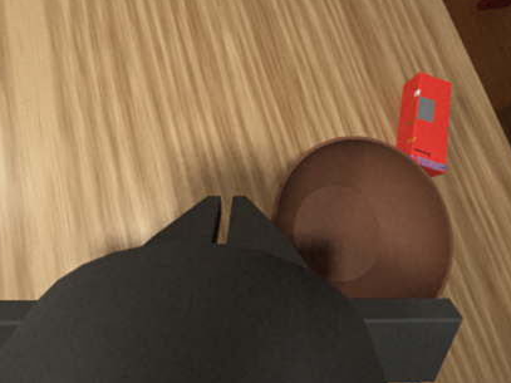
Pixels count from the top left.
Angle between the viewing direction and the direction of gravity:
14°
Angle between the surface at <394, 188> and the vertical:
34°
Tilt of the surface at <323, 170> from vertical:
40°
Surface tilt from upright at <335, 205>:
90°
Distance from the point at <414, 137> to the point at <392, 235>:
0.060 metres
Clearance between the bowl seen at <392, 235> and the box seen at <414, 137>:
0.017 metres
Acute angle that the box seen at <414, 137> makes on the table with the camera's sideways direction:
76°
